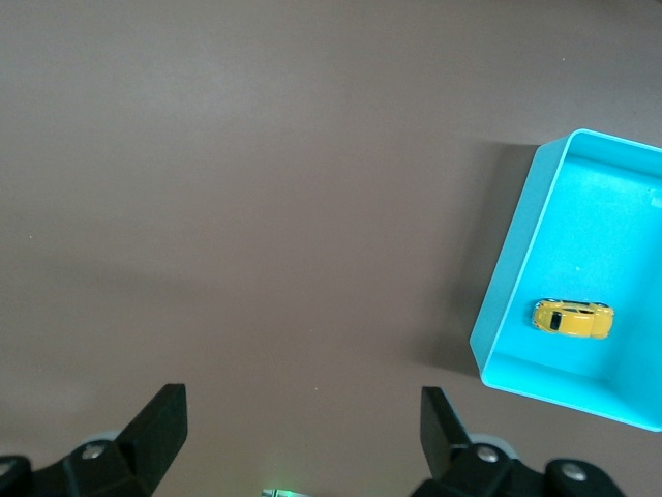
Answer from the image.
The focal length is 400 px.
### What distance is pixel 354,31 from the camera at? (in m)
about 0.526 m

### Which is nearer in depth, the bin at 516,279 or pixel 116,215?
the bin at 516,279

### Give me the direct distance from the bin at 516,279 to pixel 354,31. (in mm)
about 376 mm

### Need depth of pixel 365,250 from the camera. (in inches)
about 22.8 in

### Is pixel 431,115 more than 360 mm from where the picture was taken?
yes

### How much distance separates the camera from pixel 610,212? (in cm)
about 54.3 cm

